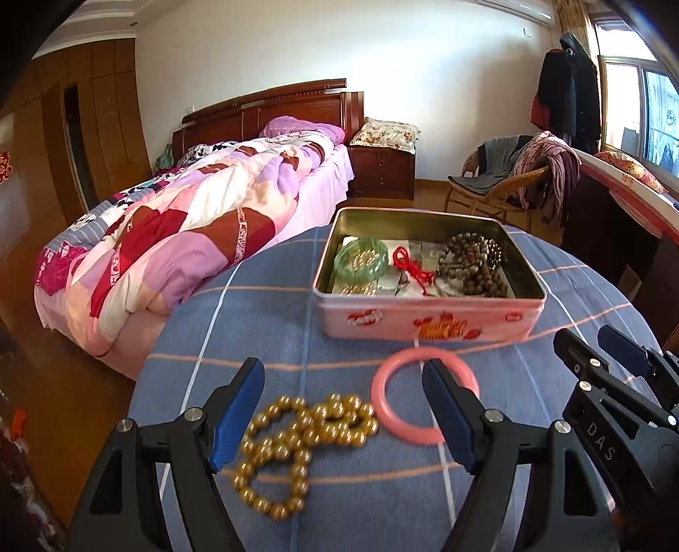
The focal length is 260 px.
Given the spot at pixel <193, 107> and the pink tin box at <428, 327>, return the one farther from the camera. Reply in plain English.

Comparing the pink tin box at <428, 327> and the spot at pixel <193, 107>, the more distant object is the spot at pixel <193, 107>.

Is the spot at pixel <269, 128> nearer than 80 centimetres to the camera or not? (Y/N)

N

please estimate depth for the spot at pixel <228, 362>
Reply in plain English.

In this image, the depth of the spot at pixel <228, 362> is roughly 19.3 centimetres.

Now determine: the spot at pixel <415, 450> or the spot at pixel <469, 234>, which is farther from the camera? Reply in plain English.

Seen from the camera, of the spot at pixel <415, 450> and the spot at pixel <469, 234> the further one is the spot at pixel <469, 234>.

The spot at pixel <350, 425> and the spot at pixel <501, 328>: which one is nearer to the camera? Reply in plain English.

Out of the spot at pixel <350, 425> and the spot at pixel <501, 328>, closest to the camera is the spot at pixel <350, 425>.

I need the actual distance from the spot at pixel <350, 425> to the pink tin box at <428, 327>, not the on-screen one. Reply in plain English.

A string stretched from the spot at pixel <350, 425> to the pink tin box at <428, 327> would measure 9.5 centimetres.

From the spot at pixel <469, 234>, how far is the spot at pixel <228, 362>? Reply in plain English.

The actual distance between the spot at pixel <469, 234> and the spot at pixel <228, 362> is close to 27.1 centimetres.

